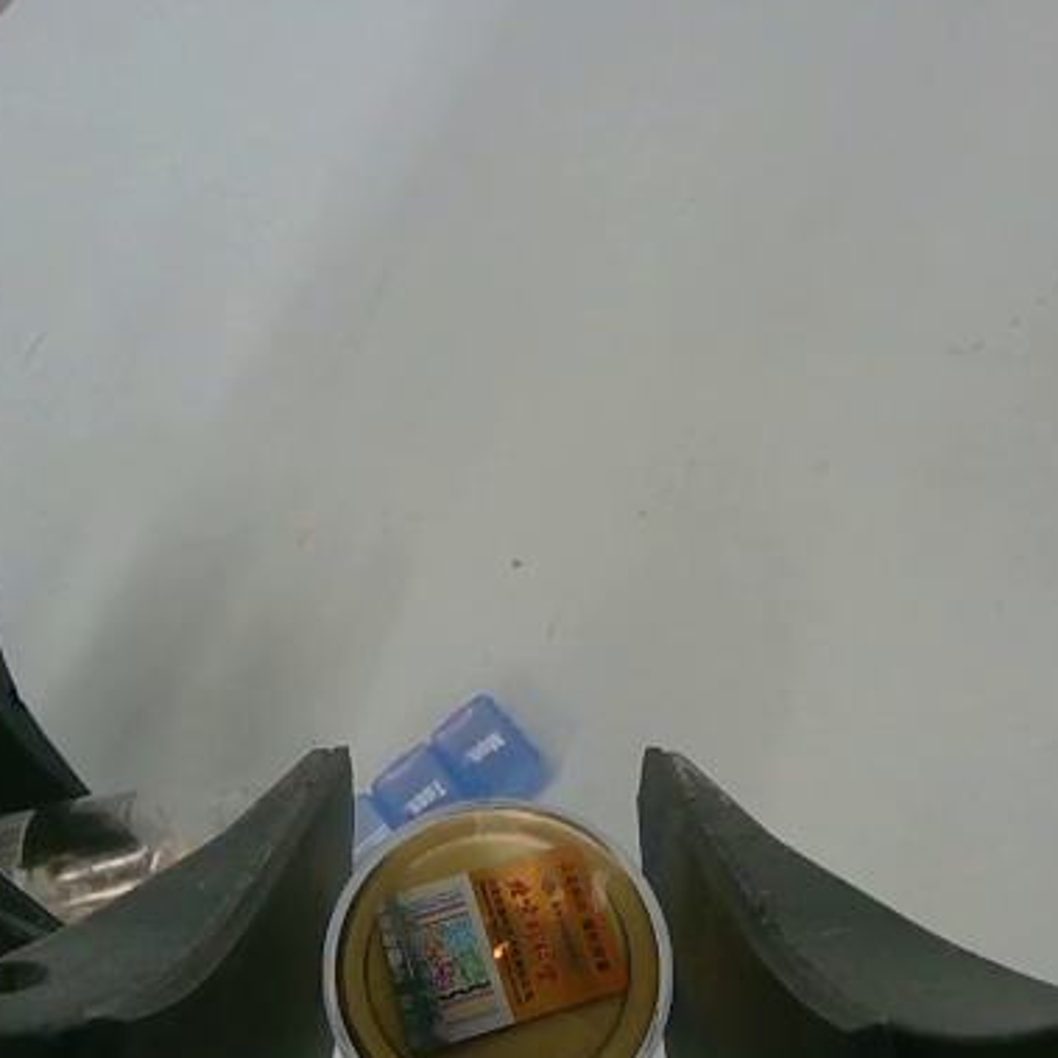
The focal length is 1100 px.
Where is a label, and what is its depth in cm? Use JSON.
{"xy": [489, 950], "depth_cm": 12.5}
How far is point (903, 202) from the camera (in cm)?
49.3
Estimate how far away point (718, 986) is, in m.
0.10
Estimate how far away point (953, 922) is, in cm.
35.2
